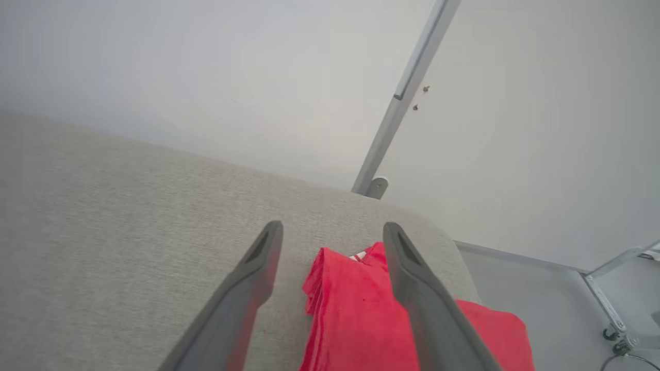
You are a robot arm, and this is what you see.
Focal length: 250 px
> What's the distance to the garment seen at (356, 320) from the camera position?
Maybe 0.203 m.
> Now determine: the point at (353, 273) or the point at (182, 103), which is farther from the camera?
The point at (182, 103) lies farther out.
> What distance separates the point at (232, 152) from the camera?
0.510 m.
> Which is closer to the camera if you compare the point at (380, 94) and the point at (44, 199)?
the point at (44, 199)
> What's the camera depth reading for the point at (301, 121)?
Roughly 0.484 m.
> Distance of the point at (583, 115) from the lens?
0.607 m or so.
> Distance of the point at (232, 152) relative to the garment seen at (356, 320)?
It comes to 0.413 m.
